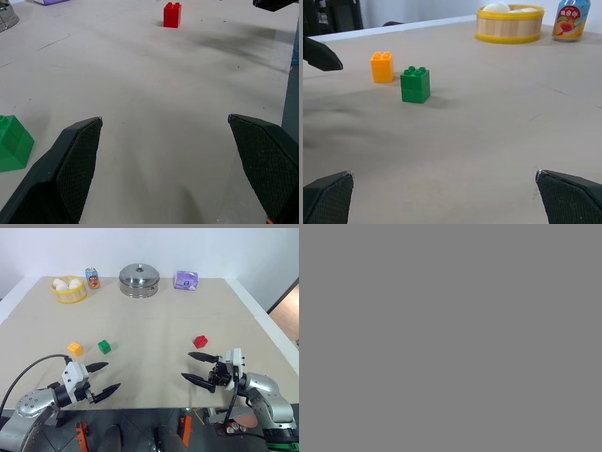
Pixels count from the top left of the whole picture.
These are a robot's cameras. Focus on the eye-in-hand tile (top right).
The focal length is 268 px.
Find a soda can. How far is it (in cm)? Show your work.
Position in the image: (571, 16)
Opposite edges: (556, 14), (585, 20)
Apparent size = sqrt((585 - 556)^2 + (20 - 14)^2) = 30 px
Real size ≈ 6.2 cm
Distance = focal length * real size / apparent size = 268 * 6.2 / 30 = 55.4 cm
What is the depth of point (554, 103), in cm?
33.3
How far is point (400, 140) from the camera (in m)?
0.28
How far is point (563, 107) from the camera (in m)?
0.33
